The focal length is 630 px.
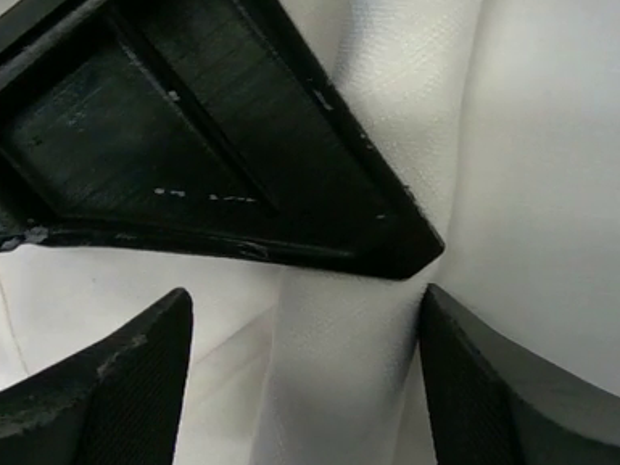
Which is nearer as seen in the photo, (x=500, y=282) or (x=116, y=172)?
(x=116, y=172)

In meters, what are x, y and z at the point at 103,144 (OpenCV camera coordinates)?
(-0.037, -0.016, 0.113)

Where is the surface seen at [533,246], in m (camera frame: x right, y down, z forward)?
(0.049, 0.003, 0.140)

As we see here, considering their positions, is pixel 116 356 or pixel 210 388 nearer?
pixel 116 356

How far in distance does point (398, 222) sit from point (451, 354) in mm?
29

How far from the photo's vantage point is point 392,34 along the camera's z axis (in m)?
0.14

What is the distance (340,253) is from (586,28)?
0.237 ft

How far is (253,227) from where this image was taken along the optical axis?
0.12m

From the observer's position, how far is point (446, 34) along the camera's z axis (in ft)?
0.45

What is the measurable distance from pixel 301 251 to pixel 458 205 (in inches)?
1.78

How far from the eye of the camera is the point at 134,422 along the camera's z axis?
0.10 meters

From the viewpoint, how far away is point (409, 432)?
157 millimetres

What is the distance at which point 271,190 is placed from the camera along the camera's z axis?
0.12 meters

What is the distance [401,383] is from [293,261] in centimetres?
4.8

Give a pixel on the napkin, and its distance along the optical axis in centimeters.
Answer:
(414, 42), 13.8 centimeters

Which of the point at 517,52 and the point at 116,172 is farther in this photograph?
the point at 517,52

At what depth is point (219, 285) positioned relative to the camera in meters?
0.20

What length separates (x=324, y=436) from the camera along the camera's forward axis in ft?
0.49
